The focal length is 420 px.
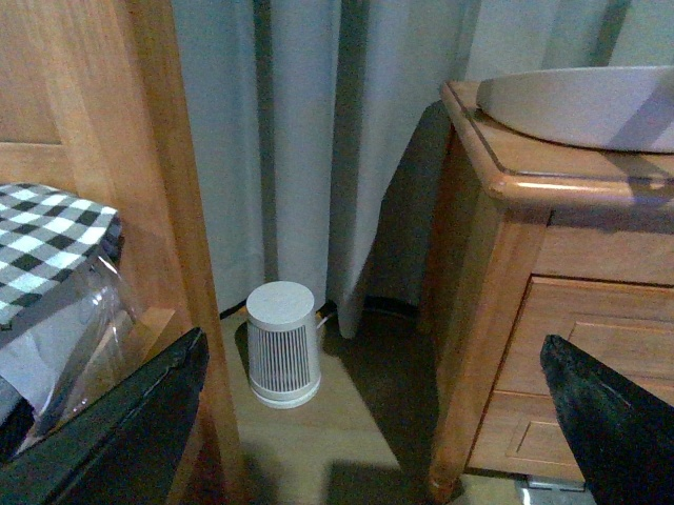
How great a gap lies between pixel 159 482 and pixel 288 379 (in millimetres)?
692

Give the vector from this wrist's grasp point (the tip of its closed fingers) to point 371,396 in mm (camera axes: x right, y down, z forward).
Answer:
(56, 239, 692)

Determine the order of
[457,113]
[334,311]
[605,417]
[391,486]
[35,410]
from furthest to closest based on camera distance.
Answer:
[334,311], [391,486], [457,113], [35,410], [605,417]

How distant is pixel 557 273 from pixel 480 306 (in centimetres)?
7.3

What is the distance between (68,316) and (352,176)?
0.538 meters

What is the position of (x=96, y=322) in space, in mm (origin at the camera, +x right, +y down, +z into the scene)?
(-154, 41, 267)

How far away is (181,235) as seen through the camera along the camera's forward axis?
1.063 ft

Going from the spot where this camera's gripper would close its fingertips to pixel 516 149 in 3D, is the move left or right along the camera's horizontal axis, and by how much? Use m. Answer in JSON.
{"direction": "right", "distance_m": 0.150}

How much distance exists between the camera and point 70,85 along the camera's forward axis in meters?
0.256

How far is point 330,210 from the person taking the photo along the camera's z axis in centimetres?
80.4

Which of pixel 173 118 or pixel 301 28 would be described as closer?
pixel 173 118

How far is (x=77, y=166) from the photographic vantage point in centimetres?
28.5

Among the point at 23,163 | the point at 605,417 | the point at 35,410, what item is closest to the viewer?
the point at 605,417

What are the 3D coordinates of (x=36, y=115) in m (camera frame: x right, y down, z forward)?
(-0.194, -0.093, 0.269)

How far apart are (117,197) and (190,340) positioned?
240 mm

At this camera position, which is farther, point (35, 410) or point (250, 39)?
point (250, 39)

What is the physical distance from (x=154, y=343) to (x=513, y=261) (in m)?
0.300

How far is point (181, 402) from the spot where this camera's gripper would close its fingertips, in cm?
4.4

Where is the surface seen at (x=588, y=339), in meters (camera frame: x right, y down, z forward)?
(0.238, 0.077, 0.395)

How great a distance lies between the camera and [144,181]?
283 millimetres

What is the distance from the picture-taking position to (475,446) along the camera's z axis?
50.7 centimetres

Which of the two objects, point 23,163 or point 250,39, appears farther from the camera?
point 250,39

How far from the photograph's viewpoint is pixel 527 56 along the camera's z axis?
24.41 inches

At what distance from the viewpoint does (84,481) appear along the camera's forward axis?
2.39 inches

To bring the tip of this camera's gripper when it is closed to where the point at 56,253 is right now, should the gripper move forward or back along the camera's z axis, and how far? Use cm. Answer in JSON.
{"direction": "forward", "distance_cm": 14.1}

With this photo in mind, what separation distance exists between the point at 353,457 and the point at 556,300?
44.0 centimetres

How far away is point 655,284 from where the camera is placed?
0.361 meters
